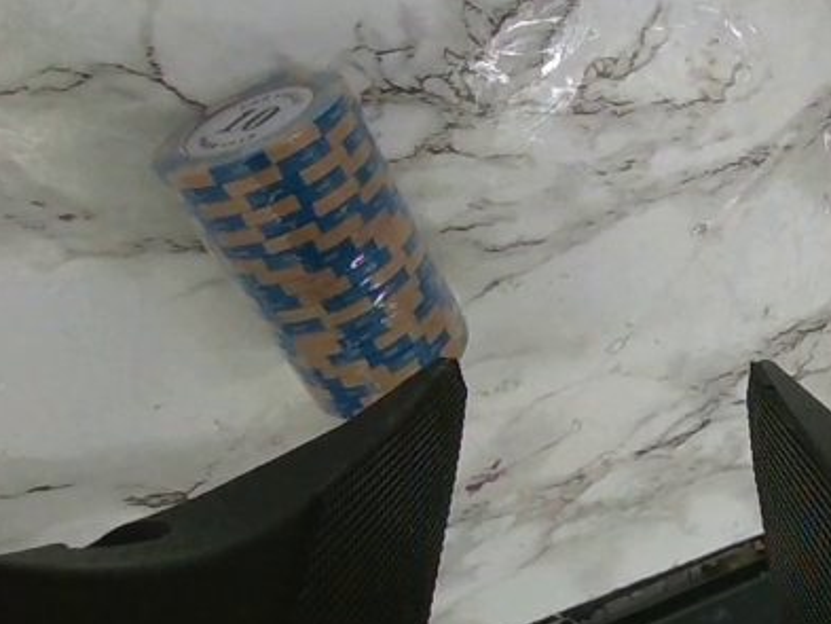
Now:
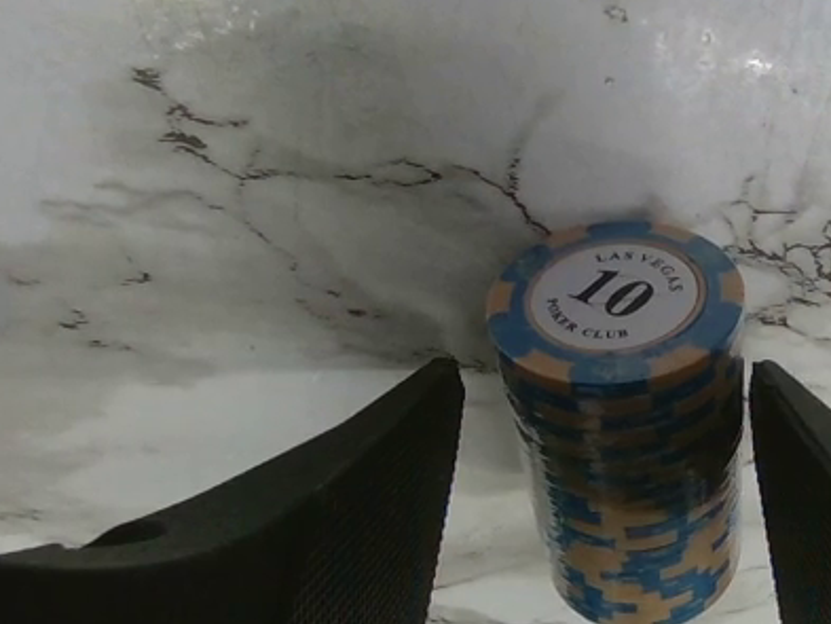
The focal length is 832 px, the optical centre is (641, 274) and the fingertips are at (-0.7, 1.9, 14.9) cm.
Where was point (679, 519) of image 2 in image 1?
[363, 284]
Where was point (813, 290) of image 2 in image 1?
[462, 114]
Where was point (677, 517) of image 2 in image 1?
[360, 282]
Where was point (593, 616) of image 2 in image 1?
[347, 413]
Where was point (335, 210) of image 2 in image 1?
[8, 125]
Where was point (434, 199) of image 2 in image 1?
[93, 98]
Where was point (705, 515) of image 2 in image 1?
[390, 280]
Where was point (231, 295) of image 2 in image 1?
out of view
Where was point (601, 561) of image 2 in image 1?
[322, 346]
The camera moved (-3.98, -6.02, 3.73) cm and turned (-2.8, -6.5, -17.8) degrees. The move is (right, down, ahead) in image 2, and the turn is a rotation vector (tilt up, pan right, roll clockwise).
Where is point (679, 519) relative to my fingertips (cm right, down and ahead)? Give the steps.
Same point in image 1: (363, 284)
Lens distortion: small
Without the rotation = (363, 284) rotated by (2.8, 6.5, 17.8) degrees = (478, 175)
Disparity in y = 175 - 519 = -344 px
Pixels from centre = 175 - 274 = -99 px
Depth = (focal length × move down - pixels from centre × move ahead) / disparity = (832 × (-6.02) - (-99) × 3.73) / (-344) = (-5008.64 - (-369.27)) / (-344) = -4639.37 / (-344) = 13.5 cm
Right of the camera = (x - centre x) × depth / focal length = (679 - 641) × 13.5 / 832 = 0.6 cm
Down from the camera = (y - centre y) × depth / focal length = (519 - 274) × 13.5 / 832 = 4.0 cm
Offset = (right, down, depth) - fingertips = (0.6, 4.0, 13.5) - (-0.7, 1.9, 14.9) = (1.3, 2.1, -1.4) cm
Between the fingers? maybe
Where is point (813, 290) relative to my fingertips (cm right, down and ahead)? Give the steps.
Same point in image 1: (462, 114)
Lens distortion: small
Without the rotation = (462, 114) rotated by (2.8, 6.5, 17.8) degrees = (619, 42)
Disparity in y = 42 - 290 = -248 px
Pixels from centre = 42 - 274 = -232 px
Depth = (focal length × move down - pixels from centre × move ahead) / disparity = (832 × (-6.02) - (-232) × 3.73) / (-248) = (-5008.64 - (-865.36)) / (-248) = -4143.28 / (-248) = 16.7 cm
Right of the camera = (x - centre x) × depth / focal length = (813 - 641) × 16.7 / 832 = 3.5 cm
Down from the camera = (y - centre y) × depth / focal length = (290 - 274) × 16.7 / 832 = 0.3 cm
Offset = (right, down, depth) - fingertips = (3.5, 0.3, 16.7) - (-0.7, 1.9, 14.9) = (4.2, -1.6, 1.8) cm
Between the fingers? no
